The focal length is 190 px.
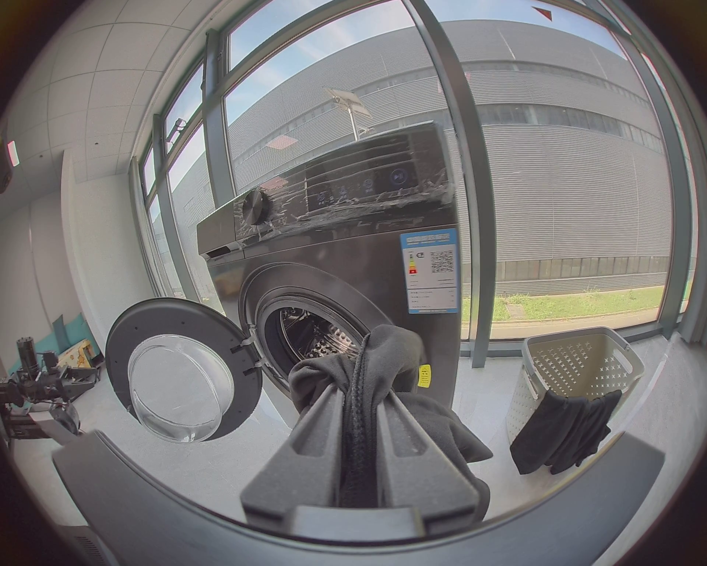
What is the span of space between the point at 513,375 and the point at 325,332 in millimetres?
862

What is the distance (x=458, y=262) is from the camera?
21.3 centimetres

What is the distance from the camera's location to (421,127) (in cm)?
17.3

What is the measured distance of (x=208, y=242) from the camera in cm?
38.9

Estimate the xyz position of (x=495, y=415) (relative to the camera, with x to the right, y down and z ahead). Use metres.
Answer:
(0.531, 0.501, 0.532)

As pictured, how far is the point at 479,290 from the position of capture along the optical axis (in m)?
0.69

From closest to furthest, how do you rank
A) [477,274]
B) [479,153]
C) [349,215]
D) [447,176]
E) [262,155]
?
[447,176], [349,215], [479,153], [477,274], [262,155]

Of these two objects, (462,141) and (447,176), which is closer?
(447,176)

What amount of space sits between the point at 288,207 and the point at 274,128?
44.13 inches

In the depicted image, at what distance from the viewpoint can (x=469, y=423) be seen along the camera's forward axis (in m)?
0.55

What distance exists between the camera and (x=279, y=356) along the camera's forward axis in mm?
497

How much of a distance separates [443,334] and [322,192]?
0.850 ft

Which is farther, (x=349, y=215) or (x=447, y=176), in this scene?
(x=349, y=215)

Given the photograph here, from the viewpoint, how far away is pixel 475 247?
666 mm

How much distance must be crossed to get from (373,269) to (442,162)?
15.6 centimetres

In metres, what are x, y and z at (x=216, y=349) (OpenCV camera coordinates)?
(-0.350, 0.167, 0.403)

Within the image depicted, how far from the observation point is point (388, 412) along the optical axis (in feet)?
0.22

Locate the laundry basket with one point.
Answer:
(590, 364)
